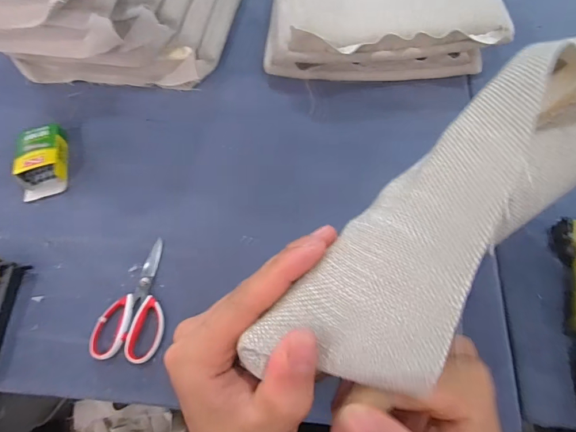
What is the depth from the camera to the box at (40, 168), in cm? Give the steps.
Edges: (40, 126), (40, 200)
Actual size across the view ≈ 14.0 cm
Size in the image = 200 - 126 = 74 px
Focal length ≈ 380 px
Distance from the camera = focal length * actual size / size in the image = 380 * 14.0 / 74 = 71.9 cm
